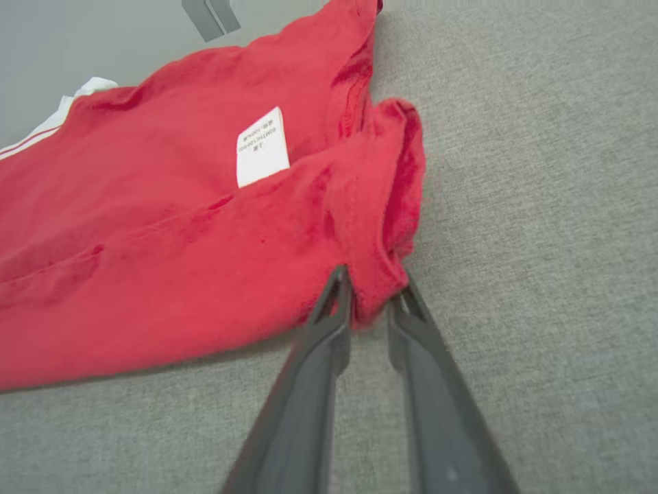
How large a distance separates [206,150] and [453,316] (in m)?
0.161

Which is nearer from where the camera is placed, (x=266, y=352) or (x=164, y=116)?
(x=266, y=352)

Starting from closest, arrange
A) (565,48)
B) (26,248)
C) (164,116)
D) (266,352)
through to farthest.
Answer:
(266,352) → (565,48) → (26,248) → (164,116)

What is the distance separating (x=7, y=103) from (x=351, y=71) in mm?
923

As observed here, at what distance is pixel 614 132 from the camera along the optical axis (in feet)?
0.421

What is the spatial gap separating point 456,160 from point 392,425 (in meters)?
0.111

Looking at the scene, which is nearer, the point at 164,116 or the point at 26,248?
the point at 26,248

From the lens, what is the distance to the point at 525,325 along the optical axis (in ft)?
0.356

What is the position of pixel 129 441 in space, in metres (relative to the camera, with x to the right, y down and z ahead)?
(-0.081, 0.080, 0.142)

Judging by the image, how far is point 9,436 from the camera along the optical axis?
166 mm

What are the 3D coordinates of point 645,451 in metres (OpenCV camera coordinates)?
(0.090, 0.058, 0.085)

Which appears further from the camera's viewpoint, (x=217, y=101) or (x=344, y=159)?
(x=217, y=101)

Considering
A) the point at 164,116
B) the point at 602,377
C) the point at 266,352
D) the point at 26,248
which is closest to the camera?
the point at 602,377

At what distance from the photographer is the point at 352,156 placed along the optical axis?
0.392ft

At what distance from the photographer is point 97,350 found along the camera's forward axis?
15.5cm

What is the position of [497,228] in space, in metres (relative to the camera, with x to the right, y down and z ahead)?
(0.065, -0.007, 0.126)

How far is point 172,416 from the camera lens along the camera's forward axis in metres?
0.140

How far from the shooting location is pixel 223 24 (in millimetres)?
638

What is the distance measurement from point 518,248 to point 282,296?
3.53 inches

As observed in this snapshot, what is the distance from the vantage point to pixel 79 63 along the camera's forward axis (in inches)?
26.96

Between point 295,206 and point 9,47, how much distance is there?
0.873 m

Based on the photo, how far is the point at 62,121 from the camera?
12.92 inches

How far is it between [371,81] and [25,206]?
259 millimetres
